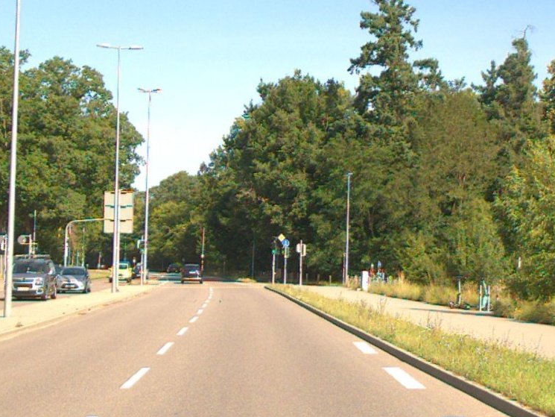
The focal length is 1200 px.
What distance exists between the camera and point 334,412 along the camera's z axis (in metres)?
12.7

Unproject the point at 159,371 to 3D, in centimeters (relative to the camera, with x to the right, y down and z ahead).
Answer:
(-174, 228, 1757)

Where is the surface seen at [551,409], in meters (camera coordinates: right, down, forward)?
(2.69, 1.87, 11.70)

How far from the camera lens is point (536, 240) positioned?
129ft

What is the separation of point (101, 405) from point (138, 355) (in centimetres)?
728

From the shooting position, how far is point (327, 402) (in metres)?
13.6

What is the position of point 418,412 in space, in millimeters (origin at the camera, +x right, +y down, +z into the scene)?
(1503, 2065, 12739)

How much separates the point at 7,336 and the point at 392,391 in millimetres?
13727

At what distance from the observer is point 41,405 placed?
13368 millimetres

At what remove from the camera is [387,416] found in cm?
1229

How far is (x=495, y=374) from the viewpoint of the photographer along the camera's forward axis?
14705mm

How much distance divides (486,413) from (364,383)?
3431mm

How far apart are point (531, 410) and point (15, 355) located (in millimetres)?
11618

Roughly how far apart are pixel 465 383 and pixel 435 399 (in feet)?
4.40

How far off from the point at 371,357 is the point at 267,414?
772 cm

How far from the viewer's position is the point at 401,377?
54.2 ft

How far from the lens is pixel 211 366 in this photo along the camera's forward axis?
60.6ft

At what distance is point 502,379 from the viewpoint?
14396mm
